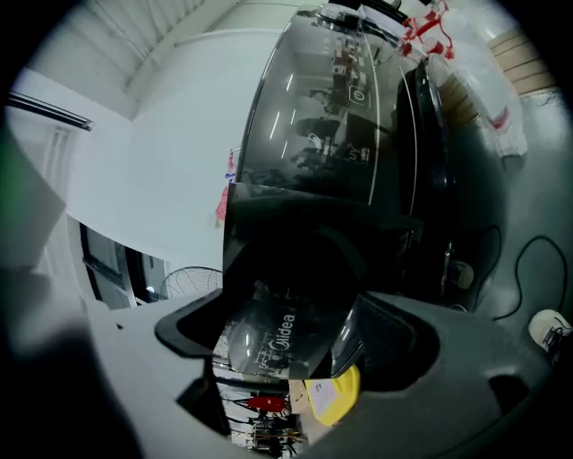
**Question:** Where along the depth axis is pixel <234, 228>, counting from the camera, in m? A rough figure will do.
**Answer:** Around 0.07 meters.

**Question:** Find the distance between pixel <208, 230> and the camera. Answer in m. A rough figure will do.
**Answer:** Around 0.88 meters.

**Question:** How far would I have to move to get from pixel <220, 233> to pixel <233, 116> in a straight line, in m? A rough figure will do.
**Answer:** Around 0.86 meters.

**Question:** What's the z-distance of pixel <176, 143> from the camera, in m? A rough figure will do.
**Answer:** Around 0.76 meters.

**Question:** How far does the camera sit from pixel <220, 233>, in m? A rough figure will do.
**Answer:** Around 0.89 meters.

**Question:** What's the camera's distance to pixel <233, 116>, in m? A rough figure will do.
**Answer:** Around 0.78 meters.

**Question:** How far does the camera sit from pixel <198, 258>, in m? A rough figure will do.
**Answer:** Around 0.89 meters.

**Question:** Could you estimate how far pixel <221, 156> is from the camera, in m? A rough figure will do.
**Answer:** Around 0.82 meters.

